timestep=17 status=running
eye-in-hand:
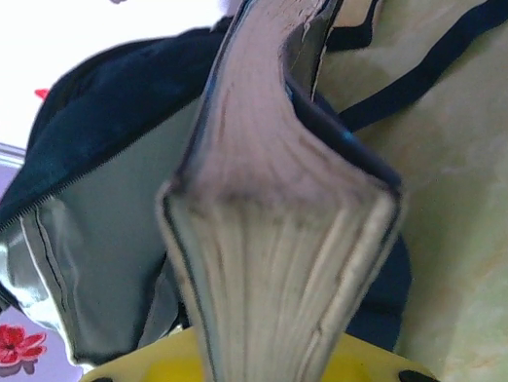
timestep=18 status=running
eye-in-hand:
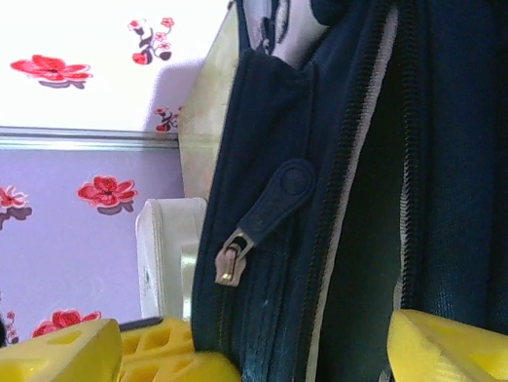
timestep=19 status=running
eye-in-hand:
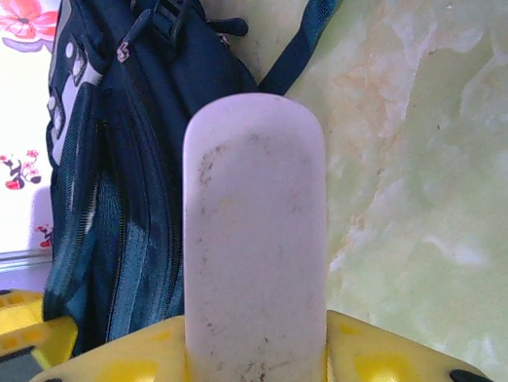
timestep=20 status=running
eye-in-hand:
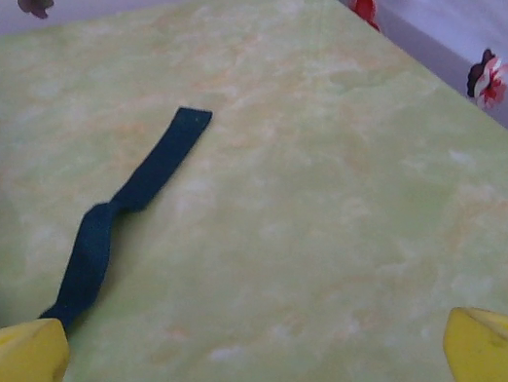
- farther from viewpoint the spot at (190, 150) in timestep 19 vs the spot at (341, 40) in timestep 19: the spot at (341, 40) in timestep 19
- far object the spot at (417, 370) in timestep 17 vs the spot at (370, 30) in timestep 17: the spot at (370, 30) in timestep 17
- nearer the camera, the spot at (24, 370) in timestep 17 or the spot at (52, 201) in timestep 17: the spot at (52, 201) in timestep 17
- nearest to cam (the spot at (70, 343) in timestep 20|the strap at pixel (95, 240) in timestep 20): the spot at (70, 343) in timestep 20
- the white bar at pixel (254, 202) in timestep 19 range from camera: 0.070 m
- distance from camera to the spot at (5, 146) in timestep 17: 0.799 m
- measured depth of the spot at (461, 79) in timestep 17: 0.261 m
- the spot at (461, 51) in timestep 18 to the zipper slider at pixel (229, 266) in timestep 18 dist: 0.094 m
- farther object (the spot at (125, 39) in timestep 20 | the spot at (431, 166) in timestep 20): the spot at (125, 39) in timestep 20
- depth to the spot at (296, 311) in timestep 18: 0.117 m
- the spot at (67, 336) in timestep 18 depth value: 0.080 m
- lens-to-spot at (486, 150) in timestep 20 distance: 0.229 m
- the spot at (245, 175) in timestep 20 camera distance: 0.222 m
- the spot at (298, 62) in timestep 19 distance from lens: 0.244 m
